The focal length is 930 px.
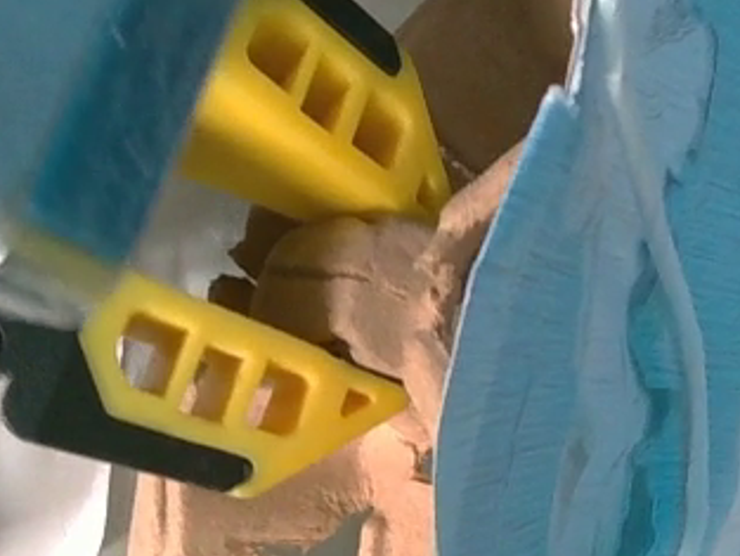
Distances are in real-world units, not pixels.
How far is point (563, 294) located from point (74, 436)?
0.221 feet

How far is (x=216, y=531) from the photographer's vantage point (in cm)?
17.7

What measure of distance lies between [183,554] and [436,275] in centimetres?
8.2

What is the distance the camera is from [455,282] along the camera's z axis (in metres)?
0.136

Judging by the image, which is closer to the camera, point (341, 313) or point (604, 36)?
point (604, 36)

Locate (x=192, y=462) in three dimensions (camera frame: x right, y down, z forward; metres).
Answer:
(-0.025, 0.027, 0.135)

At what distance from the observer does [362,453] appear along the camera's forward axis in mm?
170

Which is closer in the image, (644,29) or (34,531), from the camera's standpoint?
(644,29)

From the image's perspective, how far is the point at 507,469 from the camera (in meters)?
0.094

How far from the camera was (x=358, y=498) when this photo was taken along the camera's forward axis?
0.170 metres

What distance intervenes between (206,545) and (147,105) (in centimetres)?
13.0

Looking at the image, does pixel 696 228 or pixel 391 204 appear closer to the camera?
pixel 696 228

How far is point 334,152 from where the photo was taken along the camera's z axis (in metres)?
0.147

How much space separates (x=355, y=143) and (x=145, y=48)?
0.096 meters

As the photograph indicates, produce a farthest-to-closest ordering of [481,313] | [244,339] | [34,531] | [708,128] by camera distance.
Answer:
1. [34,531]
2. [244,339]
3. [708,128]
4. [481,313]

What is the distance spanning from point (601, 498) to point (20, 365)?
75mm

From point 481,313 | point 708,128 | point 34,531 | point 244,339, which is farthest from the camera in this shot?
point 34,531

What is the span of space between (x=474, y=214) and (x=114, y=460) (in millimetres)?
60

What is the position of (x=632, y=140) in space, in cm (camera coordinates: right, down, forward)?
(3.0, -1.5, 10.3)

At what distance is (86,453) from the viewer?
0.125 m

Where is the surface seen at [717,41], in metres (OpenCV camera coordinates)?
(0.044, -0.030, 0.116)

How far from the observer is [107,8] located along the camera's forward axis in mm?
62

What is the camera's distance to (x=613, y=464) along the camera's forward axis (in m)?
0.111
